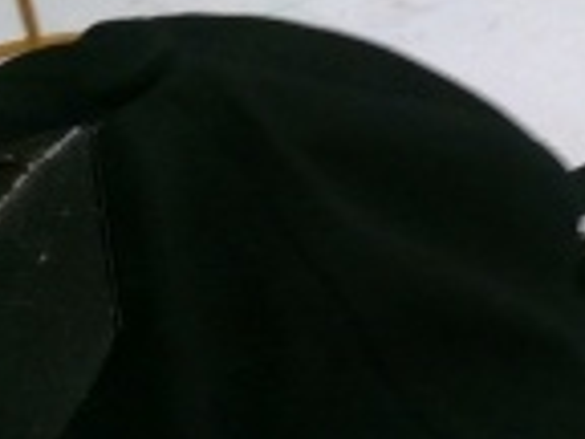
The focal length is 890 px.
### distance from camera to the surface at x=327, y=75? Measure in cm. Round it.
~17 cm.

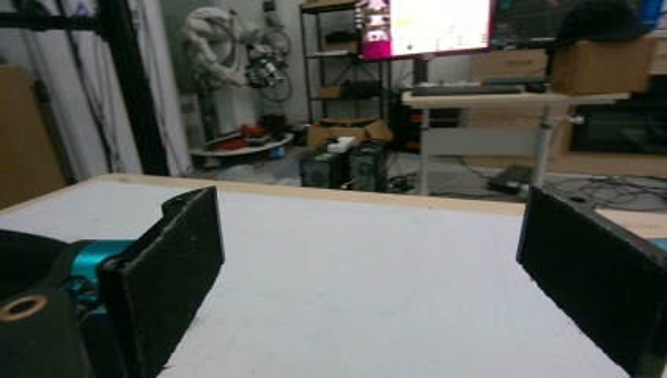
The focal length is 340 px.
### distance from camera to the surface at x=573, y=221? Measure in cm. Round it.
~8 cm.

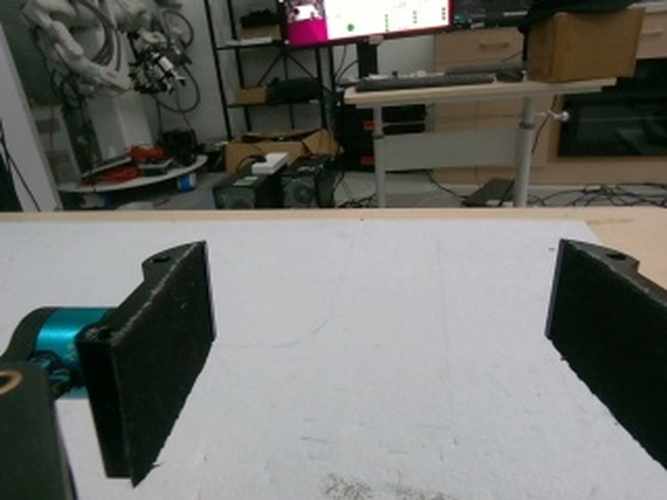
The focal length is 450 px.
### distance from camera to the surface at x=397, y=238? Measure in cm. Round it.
~39 cm.

